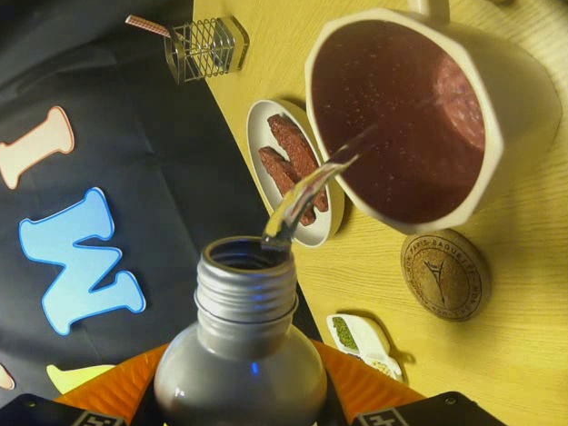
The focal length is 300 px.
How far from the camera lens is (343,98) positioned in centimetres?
9.9

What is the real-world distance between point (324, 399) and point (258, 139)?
380mm

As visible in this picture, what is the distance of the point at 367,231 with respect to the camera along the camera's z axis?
0.29 meters

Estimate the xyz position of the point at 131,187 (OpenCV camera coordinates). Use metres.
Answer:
(-0.333, -0.069, 0.594)

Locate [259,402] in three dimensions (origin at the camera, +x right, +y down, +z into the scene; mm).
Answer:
(-5, 71, 78)

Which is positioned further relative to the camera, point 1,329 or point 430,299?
point 1,329

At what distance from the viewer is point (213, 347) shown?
0.285 ft

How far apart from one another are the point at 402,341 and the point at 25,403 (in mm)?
341

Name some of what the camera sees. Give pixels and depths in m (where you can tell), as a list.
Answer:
- small white dish (369, 340): 0.326 m
- round cork coaster (444, 274): 0.190 m
- white cup (513, 106)
- clear bottle (239, 361)
- wire holder (205, 50)
- oval white dish (263, 128)

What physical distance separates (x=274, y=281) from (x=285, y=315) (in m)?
0.02

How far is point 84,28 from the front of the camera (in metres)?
0.53

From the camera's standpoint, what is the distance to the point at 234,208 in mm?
623

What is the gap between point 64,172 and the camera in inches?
22.58

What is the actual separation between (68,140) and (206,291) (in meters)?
0.76

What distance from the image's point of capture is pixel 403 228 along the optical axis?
0.262ft

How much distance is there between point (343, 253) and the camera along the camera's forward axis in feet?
1.16

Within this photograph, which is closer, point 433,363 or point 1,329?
point 433,363

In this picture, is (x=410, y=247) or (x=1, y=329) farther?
(x=1, y=329)
